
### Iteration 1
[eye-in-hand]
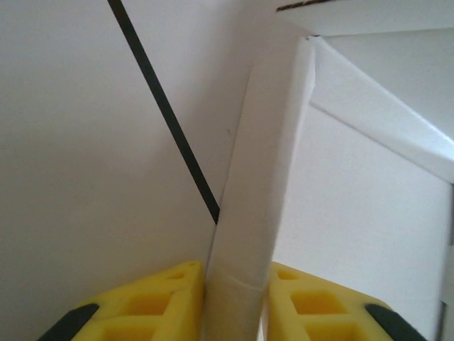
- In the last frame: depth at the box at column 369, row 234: 15.4 centimeters.

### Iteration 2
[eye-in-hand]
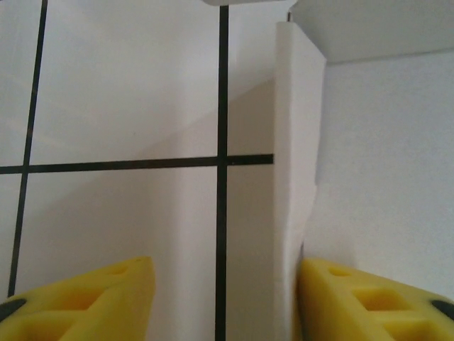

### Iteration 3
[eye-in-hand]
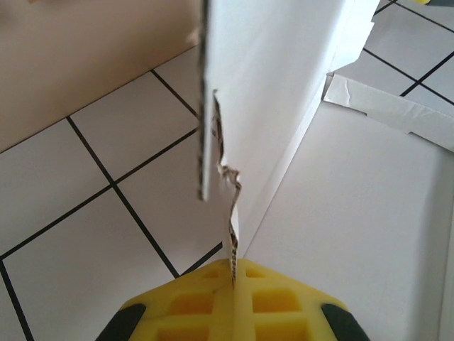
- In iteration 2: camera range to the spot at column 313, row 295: 8.7 centimeters.

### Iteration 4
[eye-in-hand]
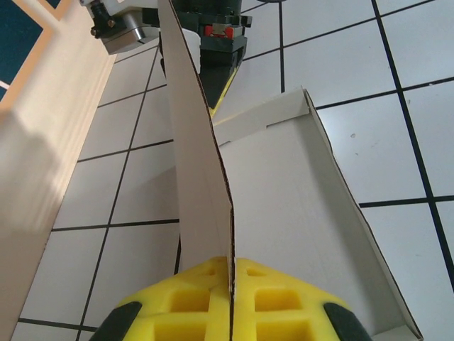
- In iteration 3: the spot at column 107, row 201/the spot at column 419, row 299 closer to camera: The spot at column 419, row 299.
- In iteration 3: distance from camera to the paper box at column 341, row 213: 22.2 centimeters.
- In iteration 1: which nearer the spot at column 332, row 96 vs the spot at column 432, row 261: The spot at column 332, row 96.
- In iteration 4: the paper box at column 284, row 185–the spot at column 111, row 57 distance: 40.8 centimeters.
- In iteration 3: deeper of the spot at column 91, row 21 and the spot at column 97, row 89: The spot at column 97, row 89.
